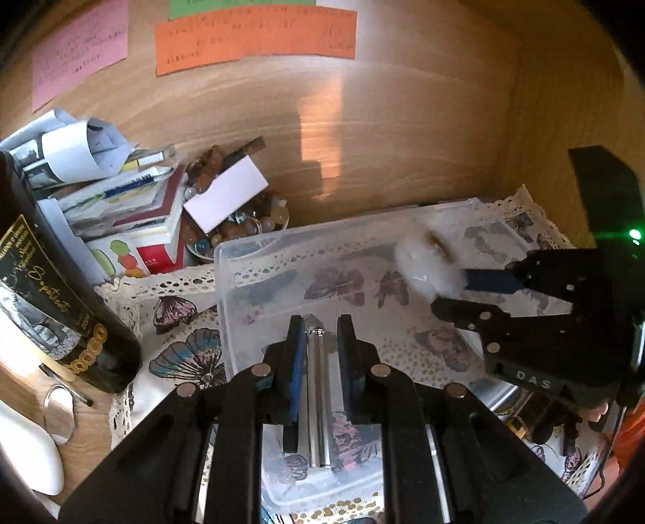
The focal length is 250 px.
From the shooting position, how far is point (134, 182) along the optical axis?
12.8 cm

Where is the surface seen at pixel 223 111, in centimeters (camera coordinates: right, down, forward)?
(-9.9, -14.8, 20.0)

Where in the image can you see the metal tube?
(318, 395)

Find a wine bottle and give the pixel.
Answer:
(52, 290)

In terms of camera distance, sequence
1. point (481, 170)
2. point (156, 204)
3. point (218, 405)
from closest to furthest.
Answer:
point (218, 405) → point (156, 204) → point (481, 170)

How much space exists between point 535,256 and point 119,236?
30.9 cm

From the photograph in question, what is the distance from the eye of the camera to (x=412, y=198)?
0.361 m

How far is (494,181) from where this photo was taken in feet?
1.224

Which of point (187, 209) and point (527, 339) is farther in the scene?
point (187, 209)

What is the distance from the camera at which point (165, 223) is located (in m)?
0.156

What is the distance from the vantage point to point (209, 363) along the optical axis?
0.160m

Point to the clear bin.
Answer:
(242,258)

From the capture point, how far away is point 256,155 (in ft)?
0.802

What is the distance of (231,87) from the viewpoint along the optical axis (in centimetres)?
18.6

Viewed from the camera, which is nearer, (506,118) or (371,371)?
(371,371)

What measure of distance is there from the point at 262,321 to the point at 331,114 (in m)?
0.224

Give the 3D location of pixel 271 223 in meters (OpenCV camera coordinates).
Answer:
(-0.047, -0.034, 0.224)

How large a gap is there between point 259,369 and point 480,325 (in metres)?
0.122

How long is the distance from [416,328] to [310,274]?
110mm

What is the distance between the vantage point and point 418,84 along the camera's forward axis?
234 mm
